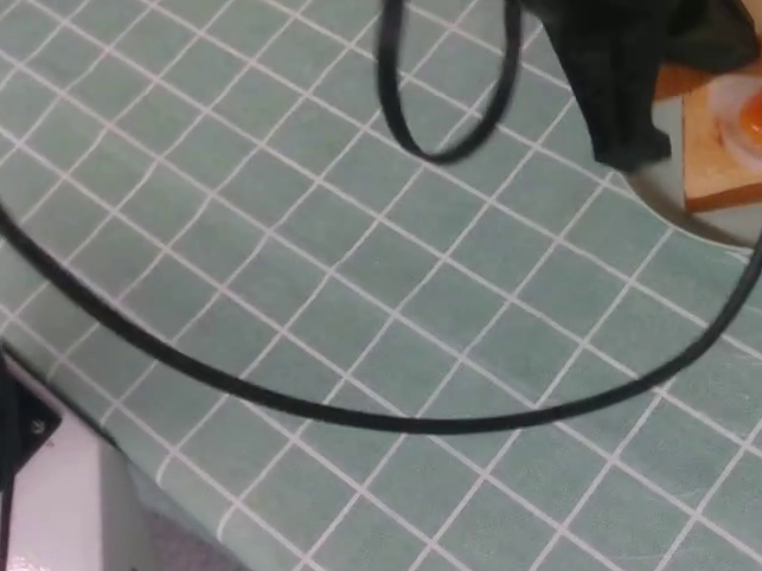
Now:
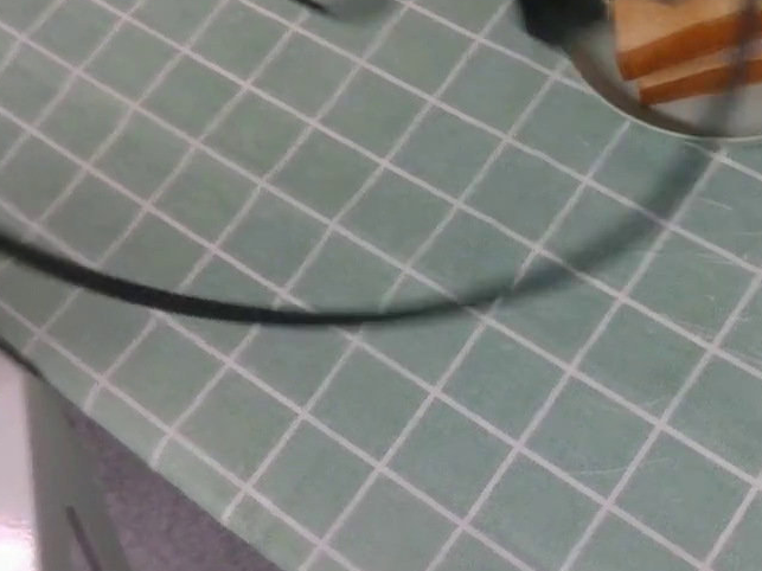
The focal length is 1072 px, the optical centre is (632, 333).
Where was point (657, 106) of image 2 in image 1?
[699, 215]
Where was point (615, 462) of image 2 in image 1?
[652, 549]
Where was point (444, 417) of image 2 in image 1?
[493, 499]
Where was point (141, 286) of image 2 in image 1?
[212, 368]
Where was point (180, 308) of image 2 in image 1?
[249, 386]
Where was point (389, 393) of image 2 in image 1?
[442, 475]
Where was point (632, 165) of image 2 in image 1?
[674, 269]
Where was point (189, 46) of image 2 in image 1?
[265, 141]
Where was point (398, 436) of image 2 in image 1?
[449, 515]
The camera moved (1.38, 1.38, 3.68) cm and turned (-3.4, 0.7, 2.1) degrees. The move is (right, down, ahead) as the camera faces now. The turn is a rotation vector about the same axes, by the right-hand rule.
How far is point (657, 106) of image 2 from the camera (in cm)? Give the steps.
In image 1: (699, 215)
Lens distortion: small
Without the rotation = (699, 215) rotated by (3.4, -0.7, -2.1) degrees = (681, 148)
Shift in y = 148 - 106 = 42 px
Pixels from centre = 148 - 333 = -185 px
Depth = (focal length * move down - pixels from centre * move ahead) / shift = (1072 * 1.38 - (-185) * 3.68) / 42 = (1479.36 - (-680.8)) / 42 = 2160.16 / 42 = 51.4 cm
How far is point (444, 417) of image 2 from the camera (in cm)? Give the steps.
In image 1: (493, 499)
Lens distortion: small
Without the rotation = (493, 499) rotated by (3.4, -0.7, -2.1) degrees = (486, 440)
Shift in x = 486 - 444 = 42 px
Pixels from centre = 486 - 632 = -146 px
Depth = (focal length * move right - pixels from centre * move ahead) / shift = (1072 * 1.38 - (-146) * 3.68) / 42 = (1479.36 - (-537.28)) / 42 = 2016.64 / 42 = 48.0 cm
